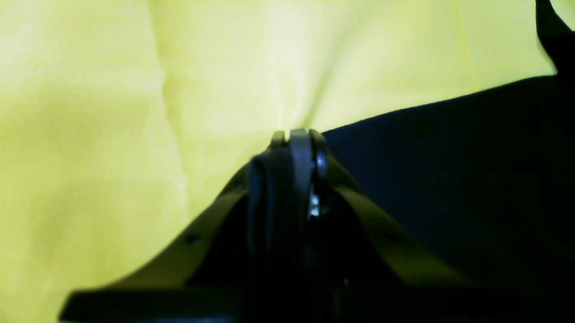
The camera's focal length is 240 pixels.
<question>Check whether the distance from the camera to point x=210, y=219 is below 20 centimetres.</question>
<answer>yes</answer>
